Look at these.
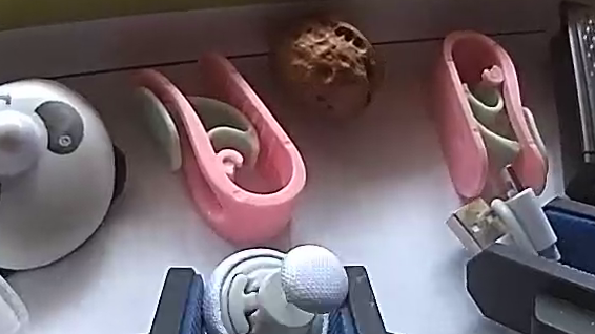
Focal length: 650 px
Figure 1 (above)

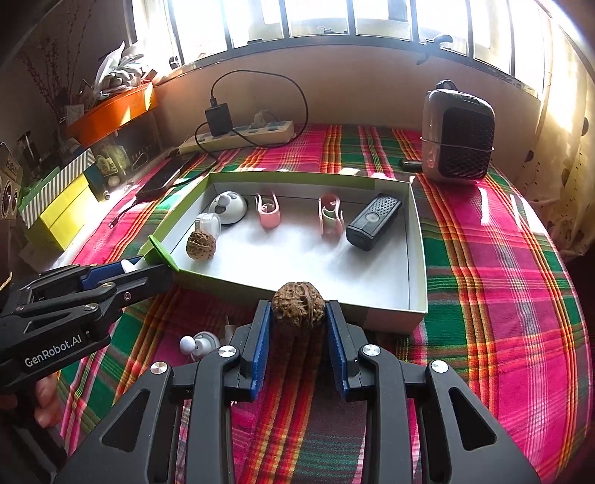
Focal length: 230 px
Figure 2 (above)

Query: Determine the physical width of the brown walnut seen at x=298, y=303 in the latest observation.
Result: 2.7 cm
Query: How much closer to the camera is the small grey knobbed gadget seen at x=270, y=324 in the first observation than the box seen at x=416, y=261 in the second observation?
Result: 5.2 cm
